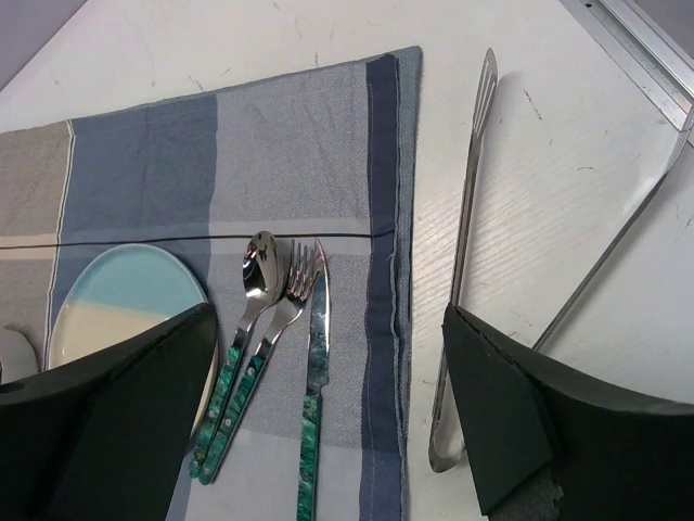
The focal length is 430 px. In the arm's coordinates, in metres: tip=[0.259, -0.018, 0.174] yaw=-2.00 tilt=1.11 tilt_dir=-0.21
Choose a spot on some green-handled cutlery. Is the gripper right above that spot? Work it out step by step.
Green-handled cutlery: pixel (319, 333)
Spot straight below the gripper: (433, 329)
Error right in the picture ≈ -0.086 m
Error up in the picture ≈ -0.002 m
Picture right, in the arm's axes = (cos(yaw), sin(yaw)) = (cos(-2.00), sin(-2.00)) = (-0.416, -0.909)
Picture up, in the arm's axes = (-sin(yaw), cos(yaw)) = (0.909, -0.416)
Move = error right · picture right + error up · picture up = -0.086 · (-0.416, -0.909) + (-0.002) · (0.909, -0.416) = (0.034, 0.079) m
New position = tip + move = (0.259, -0.018) + (0.034, 0.079) = (0.293, 0.061) m
Length of the move = √(0.034² + 0.079²) = 0.086 m
Lined up (within 0.02 m)? 0.086 ≥ 0.02, so no
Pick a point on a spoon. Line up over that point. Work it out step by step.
Spoon: pixel (264, 266)
Spot straight below the gripper: (433, 329)
Error right in the picture ≈ -0.126 m
Error up in the picture ≈ 0.049 m
Picture right, in the arm's axes = (cos(yaw), sin(yaw)) = (cos(-2.00), sin(-2.00)) = (-0.416, -0.909)
Picture up, in the arm's axes = (-sin(yaw), cos(yaw)) = (0.909, -0.416)
Move = error right · picture right + error up · picture up = -0.126 · (-0.416, -0.909) + 0.049 · (0.909, -0.416) = (0.097, 0.094) m
New position = tip + move = (0.259, -0.018) + (0.097, 0.094) = (0.356, 0.076) m
Length of the move = √(0.097² + 0.094²) = 0.135 m
Lined up to begin with (within 0.02 m)? 0.135 ≥ 0.02, so no
